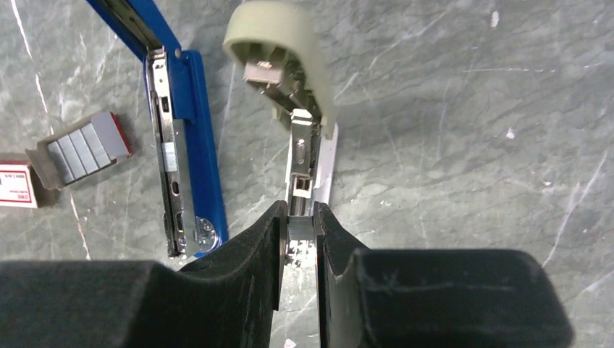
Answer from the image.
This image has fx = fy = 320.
What's the distance from my viewpoint to the point at [305, 125]? Answer in a sentence. Answer: From the viewpoint of this photo, the point at [305, 125] is 15.6 centimeters away.
What's the distance from my viewpoint to the point at [409, 39]? Answer in a sentence. Answer: From the viewpoint of this photo, the point at [409, 39] is 19.1 centimeters away.
What's the distance from my viewpoint to the blue stapler located at [190, 145]? Answer in a sentence. Answer: From the viewpoint of this photo, the blue stapler located at [190, 145] is 22.5 centimeters away.
What's the distance from my viewpoint to the staples located at [79, 148]? Answer in a sentence. Answer: From the viewpoint of this photo, the staples located at [79, 148] is 25.0 centimeters away.
What's the distance from my viewpoint to the point at [238, 140]? Answer in a sentence. Answer: From the viewpoint of this photo, the point at [238, 140] is 22.6 centimeters away.
What's the distance from my viewpoint to the red box located at [14, 185]? Answer in a sentence. Answer: From the viewpoint of this photo, the red box located at [14, 185] is 25.9 centimeters away.
